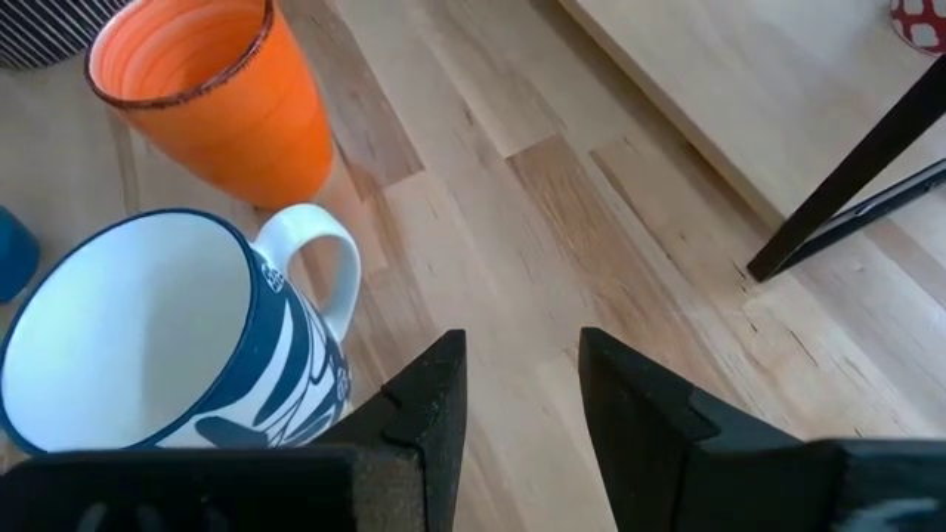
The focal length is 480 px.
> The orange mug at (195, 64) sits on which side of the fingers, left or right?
Left.
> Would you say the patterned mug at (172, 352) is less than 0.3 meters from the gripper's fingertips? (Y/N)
Y.
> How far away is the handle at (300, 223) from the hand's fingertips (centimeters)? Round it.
About 10 centimeters.
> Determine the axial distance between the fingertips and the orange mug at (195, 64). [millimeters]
About 180 millimeters.
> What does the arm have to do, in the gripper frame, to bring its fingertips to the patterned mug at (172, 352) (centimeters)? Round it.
13 centimeters left, 4 centimeters down, 6 centimeters forward.
